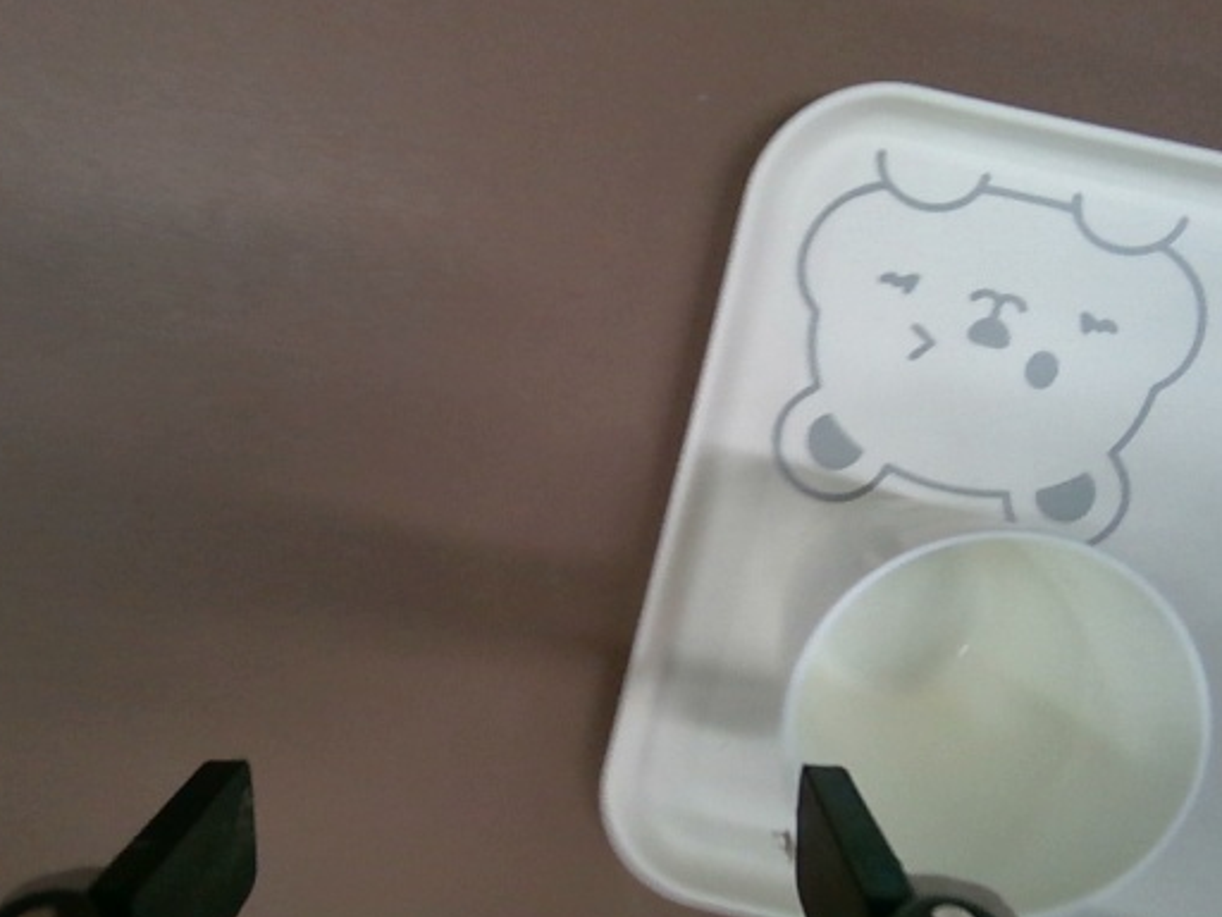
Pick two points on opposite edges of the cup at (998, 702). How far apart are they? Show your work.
Actual size ≈ 9.2 cm
Endpoints: (860, 584), (1161, 841)
Apparent size = sqrt((1161 - 860)^2 + (841 - 584)^2) = 396 px
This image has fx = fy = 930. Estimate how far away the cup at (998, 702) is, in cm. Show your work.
Depth = focal length * actual size / apparent size = 930 * 9.2 / 396 = 21.6 cm
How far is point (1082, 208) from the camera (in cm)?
23.1
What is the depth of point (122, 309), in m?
0.256
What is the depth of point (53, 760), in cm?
27.8
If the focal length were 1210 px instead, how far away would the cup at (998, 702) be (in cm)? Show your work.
Depth = focal length * actual size / apparent size = 1210 * 9.2 / 396 = 28.1 cm
